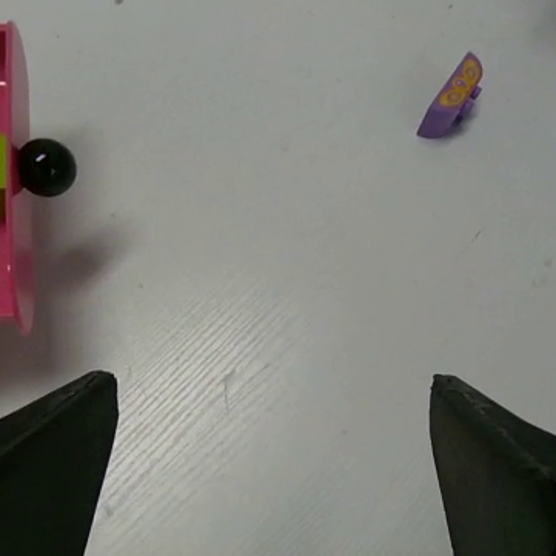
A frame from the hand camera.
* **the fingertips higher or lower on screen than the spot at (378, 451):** higher
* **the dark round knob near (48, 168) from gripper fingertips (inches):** 8.6
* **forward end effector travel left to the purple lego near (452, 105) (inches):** 11.8
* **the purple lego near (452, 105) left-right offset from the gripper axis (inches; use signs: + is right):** 4.5
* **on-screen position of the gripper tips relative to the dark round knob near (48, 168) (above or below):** below
